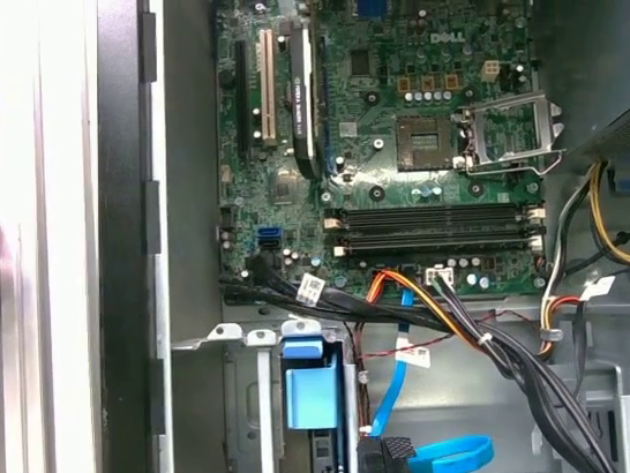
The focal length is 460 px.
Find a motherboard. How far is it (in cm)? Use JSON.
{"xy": [387, 127], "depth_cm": 35.0}
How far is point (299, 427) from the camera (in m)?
0.199
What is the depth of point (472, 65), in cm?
35.1
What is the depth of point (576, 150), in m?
0.309
